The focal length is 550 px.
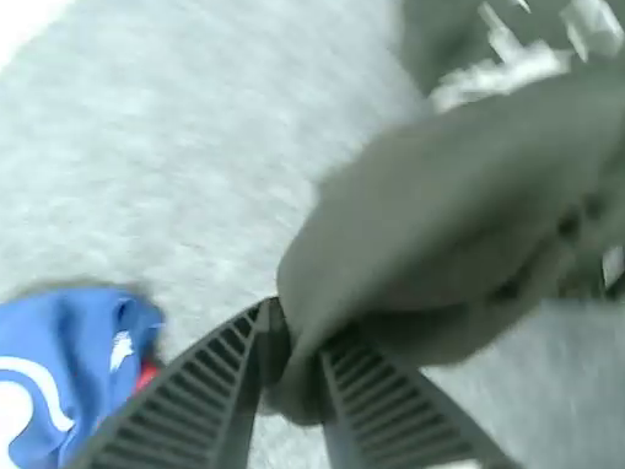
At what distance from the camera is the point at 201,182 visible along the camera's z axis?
368 millimetres

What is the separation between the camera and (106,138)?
40.0 centimetres

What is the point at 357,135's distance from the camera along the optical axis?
336 mm

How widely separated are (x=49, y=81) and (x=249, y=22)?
0.556 ft

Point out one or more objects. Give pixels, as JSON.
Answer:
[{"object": "dark olive shirt", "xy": [472, 208]}, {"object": "red cloth", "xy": [147, 377]}]

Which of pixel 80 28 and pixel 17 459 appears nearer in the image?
pixel 17 459

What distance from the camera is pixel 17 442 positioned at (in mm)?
312

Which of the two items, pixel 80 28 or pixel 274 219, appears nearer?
pixel 274 219

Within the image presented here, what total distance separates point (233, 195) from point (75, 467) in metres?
0.285

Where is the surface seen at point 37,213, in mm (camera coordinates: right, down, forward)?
(-201, -16, 410)

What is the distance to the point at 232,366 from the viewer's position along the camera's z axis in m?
0.110

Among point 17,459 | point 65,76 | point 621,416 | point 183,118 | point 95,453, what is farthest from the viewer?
point 65,76

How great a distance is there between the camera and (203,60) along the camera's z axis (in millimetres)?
381

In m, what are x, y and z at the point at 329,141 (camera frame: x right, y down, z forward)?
(0.011, -0.058, 0.342)

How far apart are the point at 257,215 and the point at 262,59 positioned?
0.105 meters

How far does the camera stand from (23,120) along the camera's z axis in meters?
0.430

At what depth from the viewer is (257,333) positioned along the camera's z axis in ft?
0.393

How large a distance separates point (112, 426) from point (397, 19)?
0.308 m
